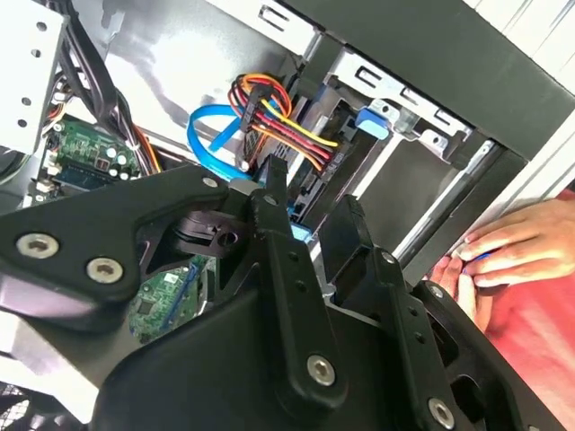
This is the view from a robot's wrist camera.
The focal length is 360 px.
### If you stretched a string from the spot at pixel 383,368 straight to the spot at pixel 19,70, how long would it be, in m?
0.16 m

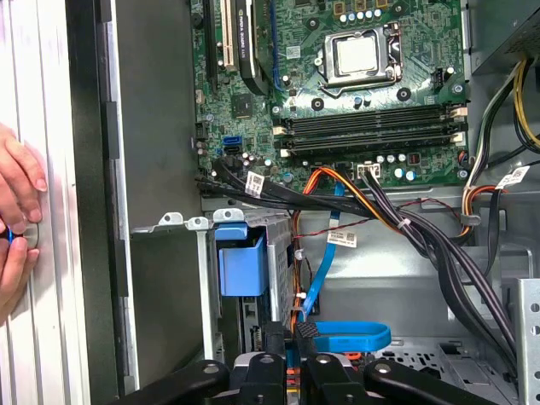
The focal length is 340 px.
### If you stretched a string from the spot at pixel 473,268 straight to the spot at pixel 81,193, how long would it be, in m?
0.24 m

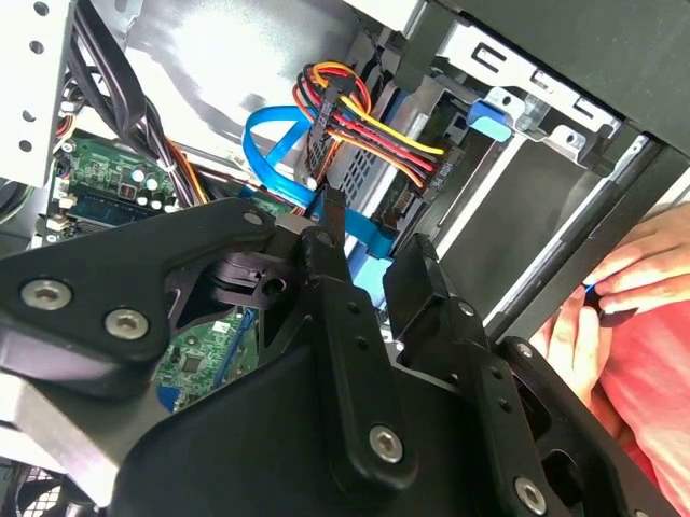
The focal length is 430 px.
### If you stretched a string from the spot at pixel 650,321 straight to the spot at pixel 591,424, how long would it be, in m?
0.51 m

